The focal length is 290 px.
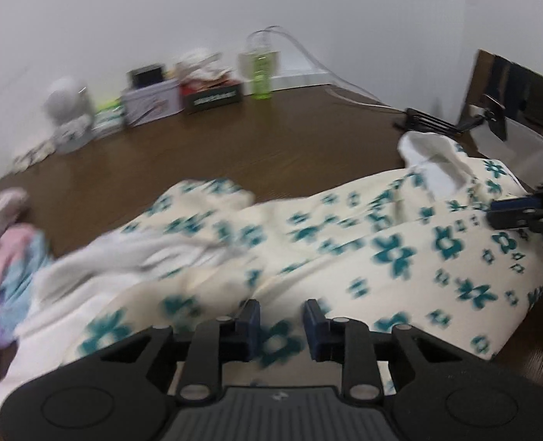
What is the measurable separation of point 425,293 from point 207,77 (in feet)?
1.576

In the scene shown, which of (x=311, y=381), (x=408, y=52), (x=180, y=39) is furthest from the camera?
(x=408, y=52)

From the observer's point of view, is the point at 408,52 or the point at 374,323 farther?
the point at 408,52

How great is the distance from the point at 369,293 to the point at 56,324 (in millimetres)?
197

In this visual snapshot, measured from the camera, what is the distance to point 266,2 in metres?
0.489

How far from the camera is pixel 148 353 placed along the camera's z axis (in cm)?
7.4

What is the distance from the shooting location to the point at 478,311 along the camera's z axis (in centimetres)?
14.3

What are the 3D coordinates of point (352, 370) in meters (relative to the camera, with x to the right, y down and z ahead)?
(0.021, 0.038, 0.066)

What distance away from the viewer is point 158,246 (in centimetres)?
18.3

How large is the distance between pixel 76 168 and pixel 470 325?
47.7cm

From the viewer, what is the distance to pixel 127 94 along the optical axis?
0.423 m

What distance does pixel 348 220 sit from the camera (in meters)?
0.209

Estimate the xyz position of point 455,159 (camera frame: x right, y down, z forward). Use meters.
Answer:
(0.202, -0.072, 0.272)

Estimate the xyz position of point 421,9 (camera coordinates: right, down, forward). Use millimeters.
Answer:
(465, -690, 655)

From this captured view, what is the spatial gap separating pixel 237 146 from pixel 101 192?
0.172m

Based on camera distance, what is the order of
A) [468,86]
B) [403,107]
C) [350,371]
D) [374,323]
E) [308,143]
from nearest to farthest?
[350,371] → [374,323] → [308,143] → [468,86] → [403,107]

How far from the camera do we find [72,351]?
123 mm

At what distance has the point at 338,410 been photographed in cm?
5.0

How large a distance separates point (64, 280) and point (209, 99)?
0.406 m

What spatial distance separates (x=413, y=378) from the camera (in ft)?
0.192

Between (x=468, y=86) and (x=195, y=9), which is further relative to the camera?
(x=468, y=86)

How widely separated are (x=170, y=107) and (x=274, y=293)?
17.11 inches

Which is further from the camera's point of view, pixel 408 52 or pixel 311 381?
pixel 408 52
